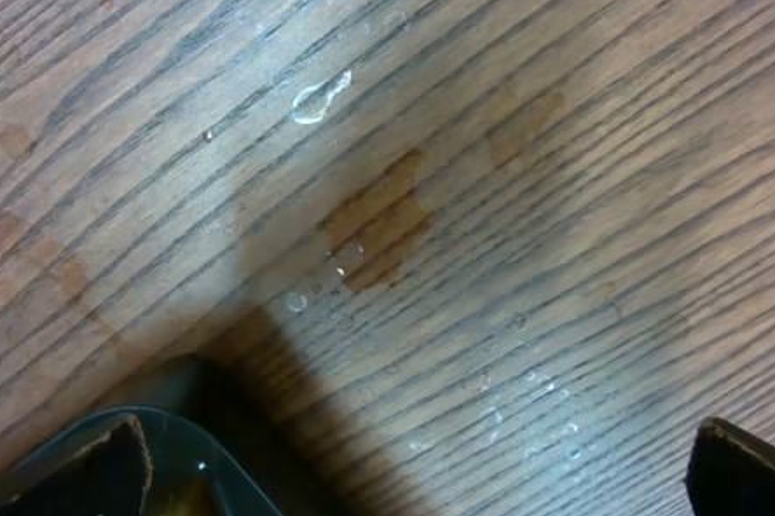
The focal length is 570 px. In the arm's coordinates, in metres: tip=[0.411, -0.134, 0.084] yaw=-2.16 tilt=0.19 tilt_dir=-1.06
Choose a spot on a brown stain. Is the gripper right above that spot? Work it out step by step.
Brown stain: at (377, 227)
Going straight down, the gripper lands at: (392, 279)
Offset right in the image ~ -0.004 m
Offset up in the image ~ 0.017 m
Image right, in the arm's axes = (cos(yaw), sin(yaw)) = (cos(-2.16), sin(-2.16)) = (-0.556, -0.831)
Image up, in the arm's axes = (-sin(yaw), cos(yaw)) = (0.831, -0.556)
Move = offset right * image right + offset up * image up = -0.004 * (-0.556, -0.831) + 0.017 * (0.831, -0.556) = (0.016, -0.006) m
New position = tip + move = (0.411, -0.134) + (0.016, -0.006) = (0.427, -0.140) m
Length of the move = sqrt(0.016**2 + (-0.006)**2) = 0.017 m
Lined up (within 0.02 m)? 0.017 < 0.02, so yes
